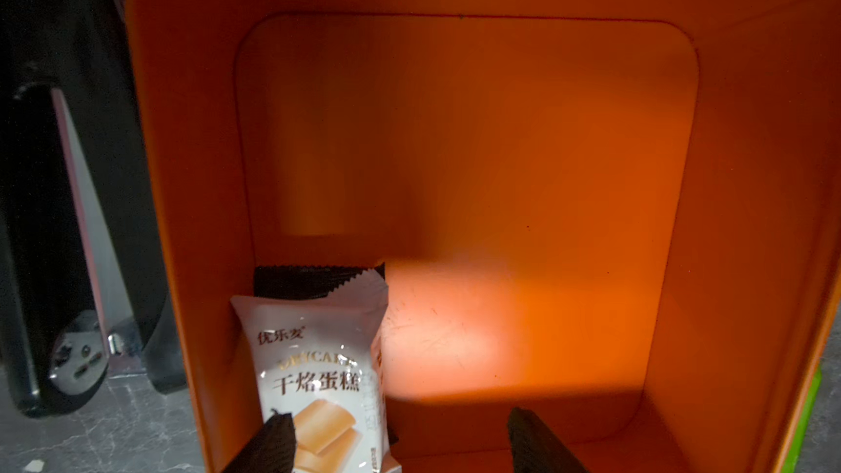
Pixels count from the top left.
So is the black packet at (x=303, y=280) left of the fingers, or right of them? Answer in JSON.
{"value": "left"}
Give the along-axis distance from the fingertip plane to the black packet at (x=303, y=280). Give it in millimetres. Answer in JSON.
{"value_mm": 51}
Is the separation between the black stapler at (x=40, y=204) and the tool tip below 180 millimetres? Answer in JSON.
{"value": true}
